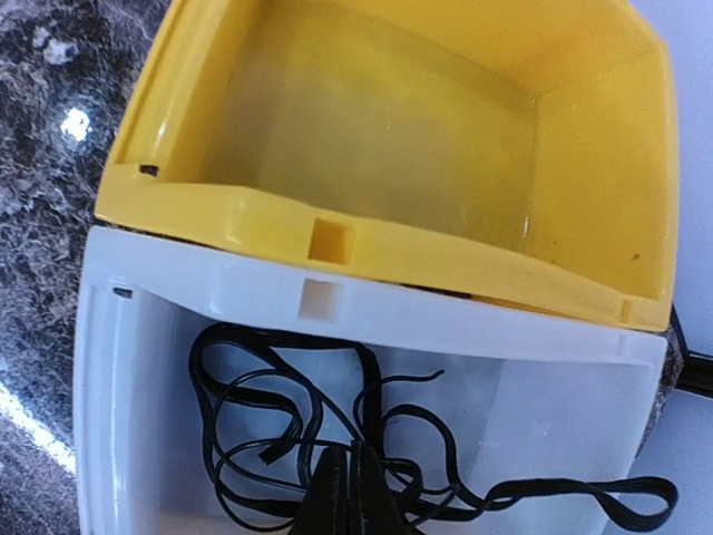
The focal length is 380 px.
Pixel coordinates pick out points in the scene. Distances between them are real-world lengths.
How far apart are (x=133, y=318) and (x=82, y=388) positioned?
0.031 meters

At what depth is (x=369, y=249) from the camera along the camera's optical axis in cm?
6.4

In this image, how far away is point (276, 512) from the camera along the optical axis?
0.126 m

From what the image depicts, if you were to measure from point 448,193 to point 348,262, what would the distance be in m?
0.106

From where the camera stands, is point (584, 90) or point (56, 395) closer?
point (56, 395)

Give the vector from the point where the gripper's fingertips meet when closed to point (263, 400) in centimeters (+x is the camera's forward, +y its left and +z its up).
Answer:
(3.7, 3.0, 0.4)

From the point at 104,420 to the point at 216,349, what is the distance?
50 millimetres

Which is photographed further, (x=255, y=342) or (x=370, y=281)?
(x=255, y=342)

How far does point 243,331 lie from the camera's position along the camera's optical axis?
0.400 feet

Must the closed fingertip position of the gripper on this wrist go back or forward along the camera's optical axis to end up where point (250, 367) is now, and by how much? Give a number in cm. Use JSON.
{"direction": "forward", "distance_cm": 3.7}

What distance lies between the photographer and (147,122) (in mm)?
84

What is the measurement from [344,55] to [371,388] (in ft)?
0.436

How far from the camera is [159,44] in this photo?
88 millimetres

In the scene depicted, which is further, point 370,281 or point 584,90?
point 584,90

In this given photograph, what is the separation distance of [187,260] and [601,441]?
140 mm

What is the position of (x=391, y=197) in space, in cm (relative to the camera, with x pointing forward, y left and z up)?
(14.7, -1.8, 2.8)

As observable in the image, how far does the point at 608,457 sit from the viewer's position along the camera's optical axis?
0.328ft

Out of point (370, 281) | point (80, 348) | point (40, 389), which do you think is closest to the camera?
point (370, 281)

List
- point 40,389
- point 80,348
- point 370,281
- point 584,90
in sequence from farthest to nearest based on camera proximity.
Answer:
point 584,90
point 40,389
point 80,348
point 370,281

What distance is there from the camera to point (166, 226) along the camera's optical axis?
66 millimetres

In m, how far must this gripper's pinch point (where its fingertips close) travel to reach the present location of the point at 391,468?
0.065

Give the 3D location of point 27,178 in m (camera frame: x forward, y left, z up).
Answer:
(0.107, 0.121, 0.034)

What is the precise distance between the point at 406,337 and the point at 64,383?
0.131 meters

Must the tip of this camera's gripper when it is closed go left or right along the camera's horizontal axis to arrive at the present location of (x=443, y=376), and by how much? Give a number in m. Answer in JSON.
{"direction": "right", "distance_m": 0.042}

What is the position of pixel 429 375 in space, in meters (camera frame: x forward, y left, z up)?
(0.156, -0.035, -0.045)

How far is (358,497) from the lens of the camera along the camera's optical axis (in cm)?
7.1

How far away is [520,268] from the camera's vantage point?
7.5 cm
